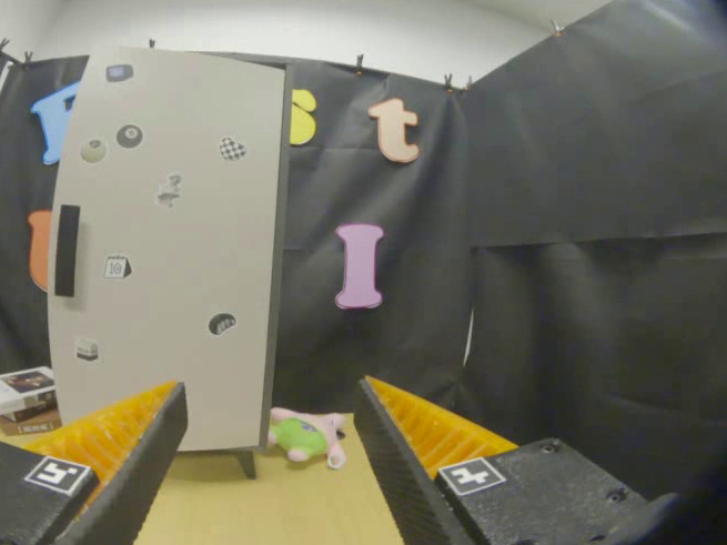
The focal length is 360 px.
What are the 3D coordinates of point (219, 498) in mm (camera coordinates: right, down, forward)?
(-240, 520, 541)

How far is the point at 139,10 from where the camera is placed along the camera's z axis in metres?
1.12

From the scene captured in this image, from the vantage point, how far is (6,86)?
0.67 m

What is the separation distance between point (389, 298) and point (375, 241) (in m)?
0.23

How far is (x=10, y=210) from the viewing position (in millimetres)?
744

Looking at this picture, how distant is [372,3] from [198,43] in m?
0.94

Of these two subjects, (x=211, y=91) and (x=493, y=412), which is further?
(x=493, y=412)

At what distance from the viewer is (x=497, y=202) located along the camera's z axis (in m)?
1.22

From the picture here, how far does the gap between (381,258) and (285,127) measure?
0.71 meters

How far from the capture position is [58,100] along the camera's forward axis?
0.81 m

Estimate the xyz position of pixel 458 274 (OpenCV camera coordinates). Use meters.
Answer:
(0.360, 0.012, 1.331)

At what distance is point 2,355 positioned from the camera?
0.73m

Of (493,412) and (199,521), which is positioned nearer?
(199,521)

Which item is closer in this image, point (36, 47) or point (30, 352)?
point (30, 352)

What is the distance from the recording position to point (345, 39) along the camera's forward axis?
1.33 metres

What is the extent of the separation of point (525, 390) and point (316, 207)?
0.98 metres

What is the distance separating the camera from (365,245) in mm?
1204
